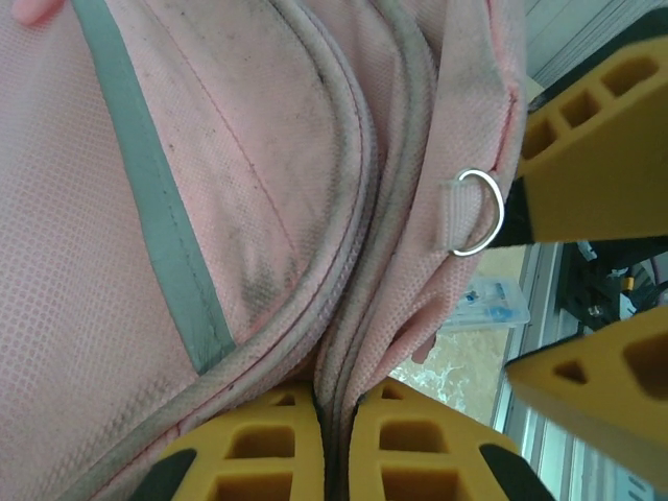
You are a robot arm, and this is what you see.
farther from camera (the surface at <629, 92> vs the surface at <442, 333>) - the surface at <442, 333>
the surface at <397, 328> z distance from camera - 2.9 in
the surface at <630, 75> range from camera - 3.8 in
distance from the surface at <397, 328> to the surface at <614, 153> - 2.9 in
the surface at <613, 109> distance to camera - 3.7 in
